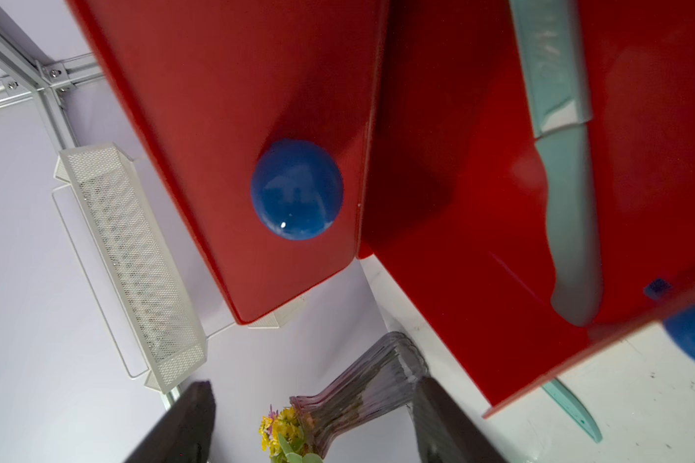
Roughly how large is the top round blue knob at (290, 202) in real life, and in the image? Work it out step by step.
Real size ≈ 3.0 cm
Endpoints: (275, 233), (318, 147)
Apparent size = √((318 - 275)² + (233 - 147)²) = 96 px
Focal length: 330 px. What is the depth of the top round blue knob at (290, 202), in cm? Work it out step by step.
Depth = focal length × real size / apparent size = 330 × 3.0 / 96 = 10.3 cm
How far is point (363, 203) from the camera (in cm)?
15.9
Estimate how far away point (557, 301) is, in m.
0.158
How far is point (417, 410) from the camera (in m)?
0.092
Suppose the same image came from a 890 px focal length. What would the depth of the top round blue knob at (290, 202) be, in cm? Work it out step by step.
Depth = focal length × real size / apparent size = 890 × 3.0 / 96 = 27.8 cm
